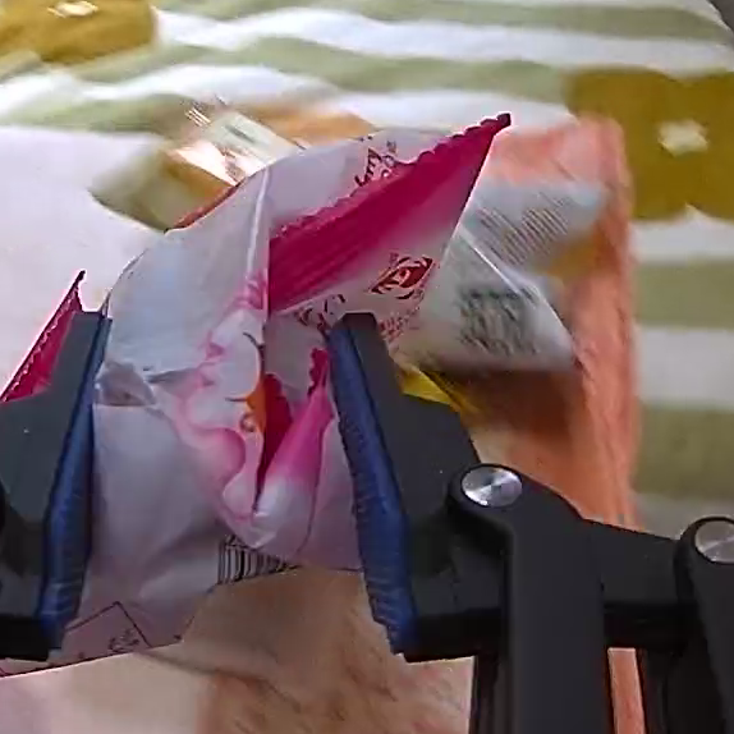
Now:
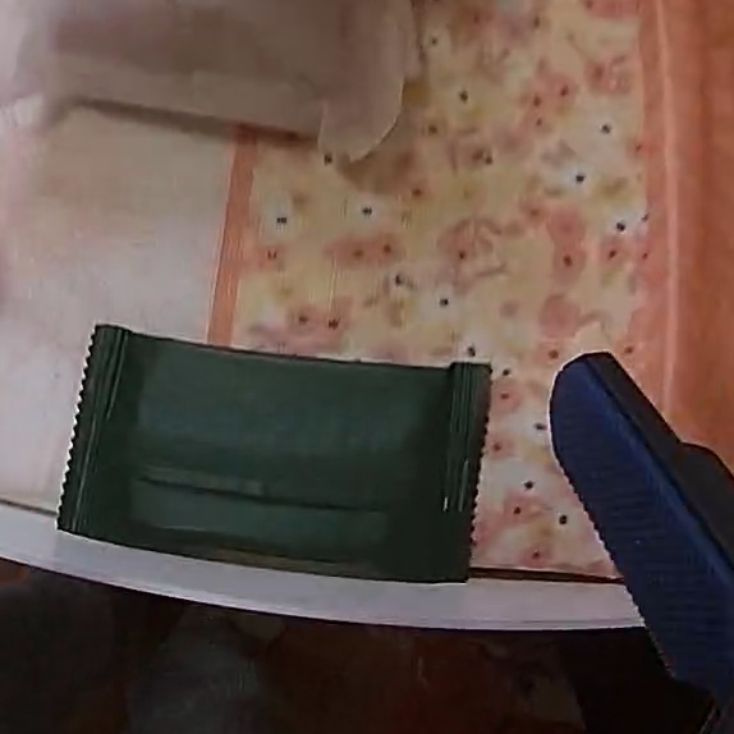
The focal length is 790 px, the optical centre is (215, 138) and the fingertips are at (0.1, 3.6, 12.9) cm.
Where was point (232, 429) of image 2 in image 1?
out of view
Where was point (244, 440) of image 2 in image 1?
out of view
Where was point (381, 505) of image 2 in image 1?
out of view
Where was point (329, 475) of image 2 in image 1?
out of view
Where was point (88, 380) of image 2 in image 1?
out of view
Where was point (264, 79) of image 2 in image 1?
[236, 643]
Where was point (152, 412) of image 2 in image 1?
out of view
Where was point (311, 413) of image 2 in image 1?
out of view
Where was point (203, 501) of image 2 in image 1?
out of view
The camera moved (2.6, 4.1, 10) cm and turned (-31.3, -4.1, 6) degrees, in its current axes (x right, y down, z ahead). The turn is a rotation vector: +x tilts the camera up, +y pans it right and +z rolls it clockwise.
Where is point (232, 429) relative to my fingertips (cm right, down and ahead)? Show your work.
Match in image 1: out of view, so can't triangulate
Estimated depth ≈ 16.8 cm
Right of the camera ≈ 0.4 cm
Down from the camera ≈ 6.5 cm
From the fingertips = (right, down, depth) - fingertips = (0.4, 6.5, 16.8) - (0.1, 3.6, 12.9) = (0.3, 2.9, 3.9) cm
Between the fingers? no
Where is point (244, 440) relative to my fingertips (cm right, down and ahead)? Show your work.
Match in image 1: out of view, so can't triangulate
Estimated depth ≈ 16.6 cm
Right of the camera ≈ 0.7 cm
Down from the camera ≈ 6.7 cm
From the fingertips = (right, down, depth) - fingertips = (0.7, 6.7, 16.6) - (0.1, 3.6, 12.9) = (0.6, 3.1, 3.7) cm
Between the fingers? no
